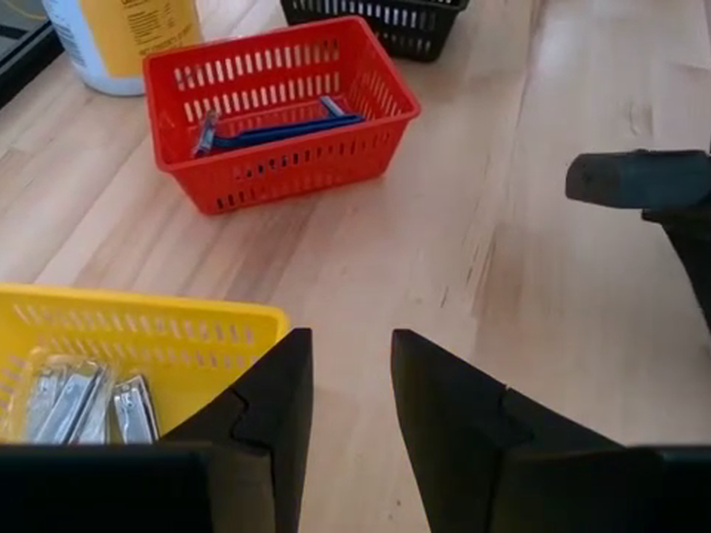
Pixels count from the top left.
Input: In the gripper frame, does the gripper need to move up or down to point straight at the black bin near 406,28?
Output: Move the gripper up.
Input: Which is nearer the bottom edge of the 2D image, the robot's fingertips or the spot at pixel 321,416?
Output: The spot at pixel 321,416 is nearer the bottom of the 2D image than the robot's fingertips.
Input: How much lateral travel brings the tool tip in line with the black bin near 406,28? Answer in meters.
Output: That's 0.064 m to the right.
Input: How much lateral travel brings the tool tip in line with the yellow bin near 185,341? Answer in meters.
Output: That's 0.068 m to the left.
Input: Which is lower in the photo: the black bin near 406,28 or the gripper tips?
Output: In the photo, the gripper tips appear lower than the black bin near 406,28.
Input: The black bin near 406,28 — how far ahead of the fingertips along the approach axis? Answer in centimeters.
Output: Around 32.0 cm forward.
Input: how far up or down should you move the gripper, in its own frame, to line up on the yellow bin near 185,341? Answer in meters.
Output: It's 0.051 m down in the gripper's frame.
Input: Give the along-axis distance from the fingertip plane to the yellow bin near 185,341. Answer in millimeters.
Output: That'd be 102 mm.
